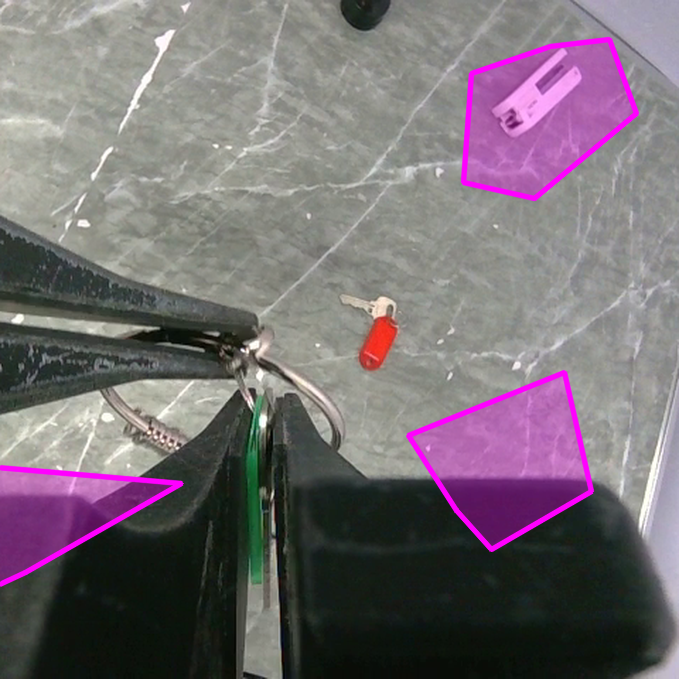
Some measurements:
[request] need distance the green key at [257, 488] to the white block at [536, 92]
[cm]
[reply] 54 centimeters
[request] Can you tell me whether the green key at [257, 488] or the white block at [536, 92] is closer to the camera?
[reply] the green key
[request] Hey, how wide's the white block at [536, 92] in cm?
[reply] 4 centimeters
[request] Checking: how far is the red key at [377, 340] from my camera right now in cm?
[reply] 47 centimeters
